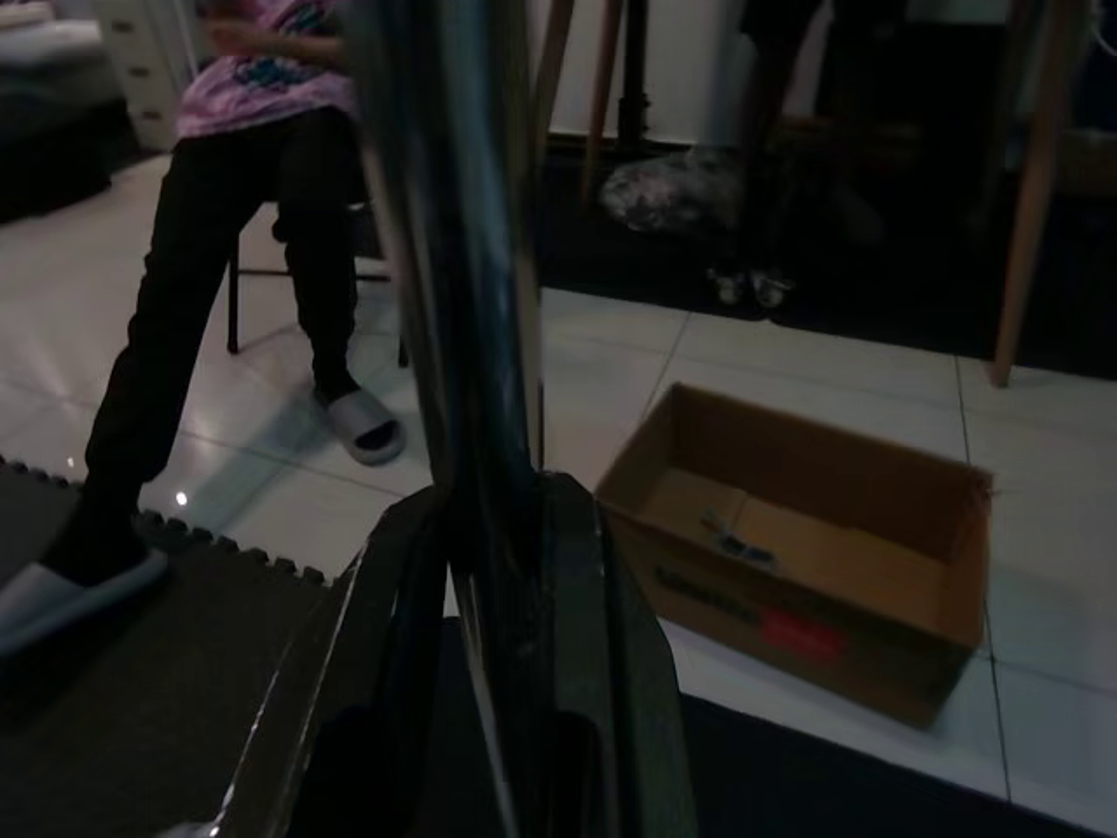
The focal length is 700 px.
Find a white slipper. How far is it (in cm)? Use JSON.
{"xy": [358, 411], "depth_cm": 116.5}
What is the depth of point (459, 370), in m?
0.083
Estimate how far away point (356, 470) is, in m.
1.121
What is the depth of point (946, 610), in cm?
82.5
